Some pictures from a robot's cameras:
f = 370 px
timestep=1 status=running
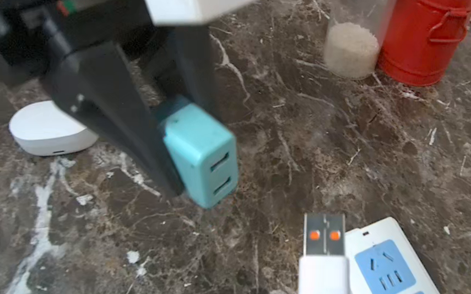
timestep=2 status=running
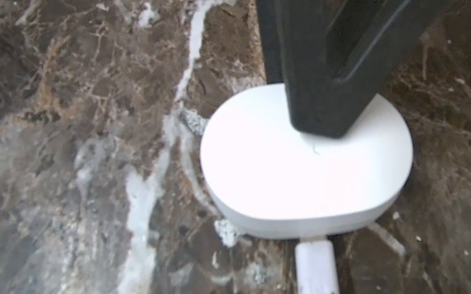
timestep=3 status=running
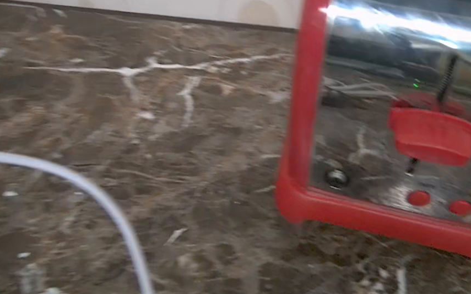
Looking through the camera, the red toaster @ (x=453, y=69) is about 16.4 centimeters away.
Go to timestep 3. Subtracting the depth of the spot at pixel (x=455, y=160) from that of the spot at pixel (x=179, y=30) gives 30.0 centimeters.
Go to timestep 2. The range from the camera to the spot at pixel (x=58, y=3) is 17.0 centimeters.
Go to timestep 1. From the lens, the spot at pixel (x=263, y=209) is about 31.1 centimeters away.
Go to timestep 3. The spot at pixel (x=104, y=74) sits 42.5 centimeters from the camera.
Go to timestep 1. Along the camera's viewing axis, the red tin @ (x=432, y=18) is 33.8 centimeters out.
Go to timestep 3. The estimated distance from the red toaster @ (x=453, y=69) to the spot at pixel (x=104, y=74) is 35.3 centimeters.
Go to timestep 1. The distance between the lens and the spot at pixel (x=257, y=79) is 40.7 centimeters.
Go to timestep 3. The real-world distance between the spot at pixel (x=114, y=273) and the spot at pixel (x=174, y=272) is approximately 4.1 centimeters.
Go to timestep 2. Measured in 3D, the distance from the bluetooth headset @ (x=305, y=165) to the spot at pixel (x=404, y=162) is 2.8 centimeters.
